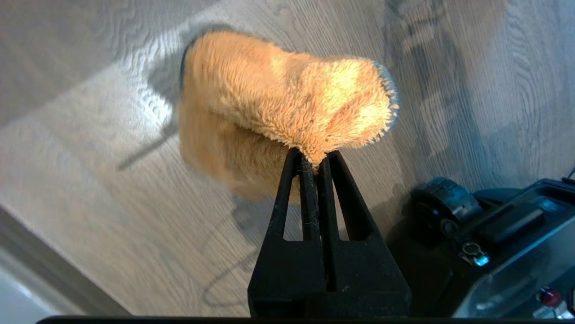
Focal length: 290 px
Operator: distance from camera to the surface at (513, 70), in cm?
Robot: around 60.0 cm
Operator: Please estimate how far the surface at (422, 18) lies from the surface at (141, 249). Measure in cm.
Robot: around 61.9 cm
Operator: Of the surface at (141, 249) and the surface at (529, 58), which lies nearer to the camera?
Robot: the surface at (141, 249)
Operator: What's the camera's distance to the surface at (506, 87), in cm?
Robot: around 60.8 cm
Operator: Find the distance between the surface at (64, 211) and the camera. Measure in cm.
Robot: around 43.0 cm
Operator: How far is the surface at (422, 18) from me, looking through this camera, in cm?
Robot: around 50.7 cm
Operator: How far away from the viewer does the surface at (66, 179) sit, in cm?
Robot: around 41.9 cm
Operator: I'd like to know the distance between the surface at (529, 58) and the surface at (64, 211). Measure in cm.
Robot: around 89.7 cm
